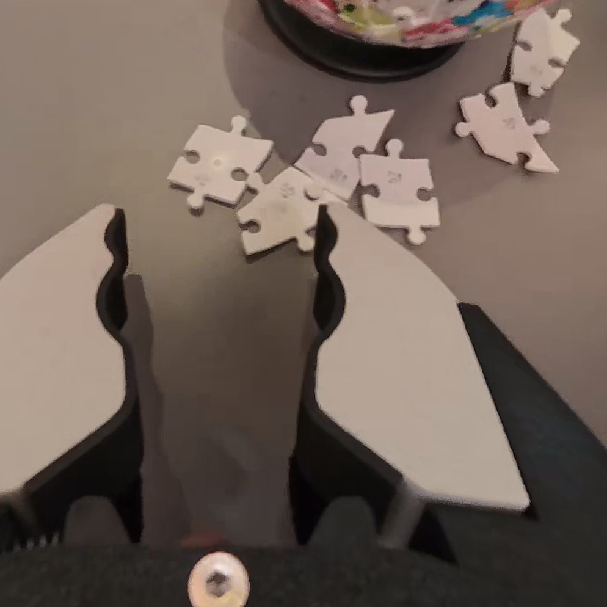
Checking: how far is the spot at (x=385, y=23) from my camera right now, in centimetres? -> Approx. 13.8 cm
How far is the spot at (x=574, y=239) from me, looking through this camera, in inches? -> Approx. 7.7 in
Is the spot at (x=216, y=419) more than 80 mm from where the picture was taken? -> Yes
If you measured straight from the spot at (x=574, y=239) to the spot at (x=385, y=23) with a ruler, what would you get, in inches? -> Approx. 4.3 in
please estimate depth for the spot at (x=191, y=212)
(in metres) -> Approx. 0.168 m
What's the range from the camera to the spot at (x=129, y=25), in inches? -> Approx. 6.9 in
